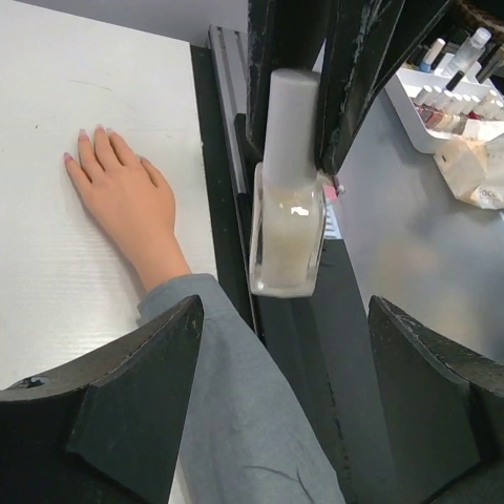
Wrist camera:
In pixel coordinates with the origin at the top-left and y increasing downward, which has the smaller y value: the nails located at (82, 135) or the nail polish bottle located at (287, 236)? Answer: the nails
If the nail polish bottle located at (287, 236) and the nails located at (82, 135) swapped places, would the nail polish bottle located at (287, 236) end up farther left in the picture? Answer: yes
If a cover slid in from the right edge of the image, would the nail polish bottle located at (287, 236) be hidden before or after the nails located at (82, 135)? Answer: before
First claim: the nail polish bottle located at (287, 236) is closer to the camera than the nails located at (82, 135). Second claim: the nails located at (82, 135) is closer to the camera than the nail polish bottle located at (287, 236). Which should be rejected, the second claim or the first claim? Answer: the second claim
If the camera may only move in a straight line, which of the nails located at (82, 135) or the nail polish bottle located at (287, 236) is the longer trip to bump? Answer: the nails
